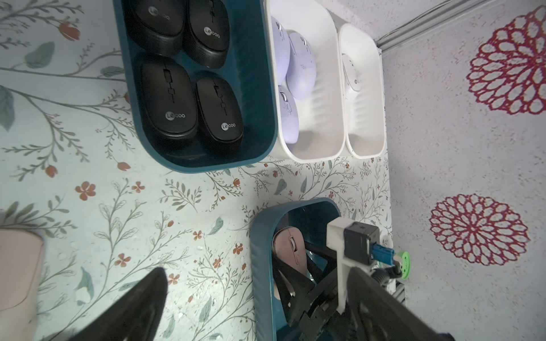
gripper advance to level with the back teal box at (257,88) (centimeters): 22.2
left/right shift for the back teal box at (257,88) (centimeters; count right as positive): -0.3
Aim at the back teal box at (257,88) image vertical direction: up
